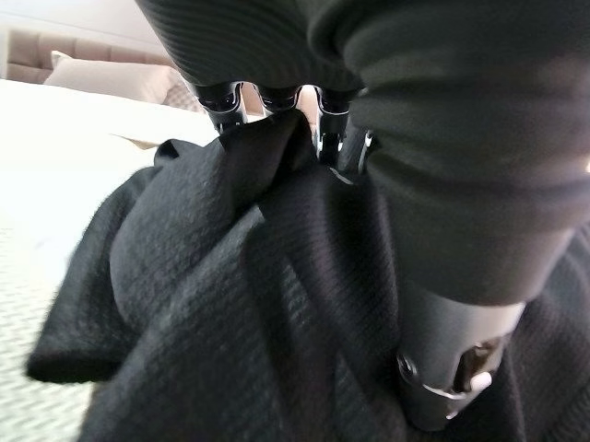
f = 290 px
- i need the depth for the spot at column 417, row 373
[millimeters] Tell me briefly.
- The z-distance from the camera to the spot at column 417, row 373 is 68mm.
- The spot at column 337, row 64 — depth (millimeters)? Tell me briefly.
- The estimated depth of the spot at column 337, row 64 from the camera is 70mm.
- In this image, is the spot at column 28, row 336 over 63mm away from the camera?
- yes
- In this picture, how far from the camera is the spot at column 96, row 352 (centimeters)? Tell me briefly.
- In this image, the depth of the spot at column 96, row 352 is roughly 6.9cm.
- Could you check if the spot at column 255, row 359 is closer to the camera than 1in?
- no
